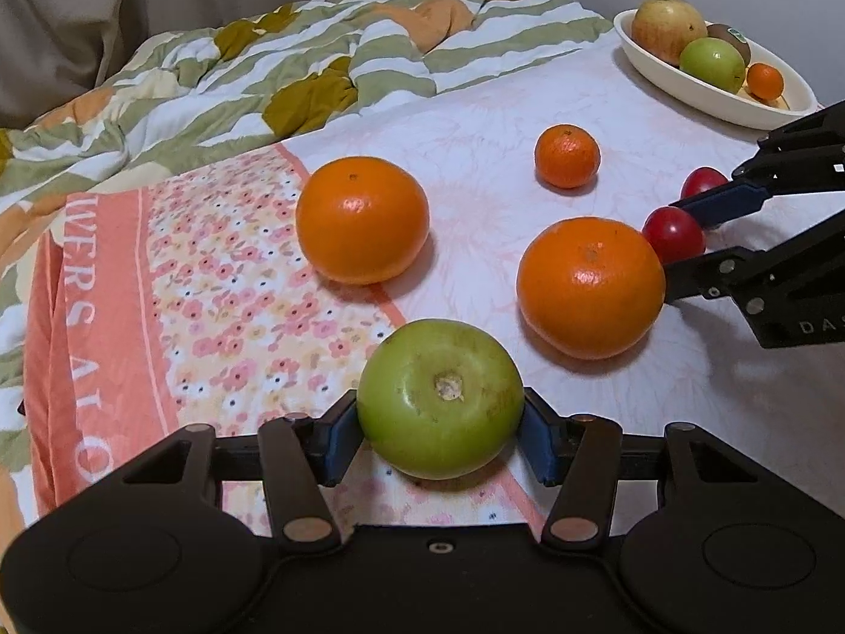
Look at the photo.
Q: Is the white bowl at (724, 105)'s pixel x-coordinate less than half the image width?
a. no
b. yes
A: a.
Q: Which way should the camera pan to bring the white bowl at (724, 105) to the middle of the frame: left or right?
a. right
b. left
A: a.
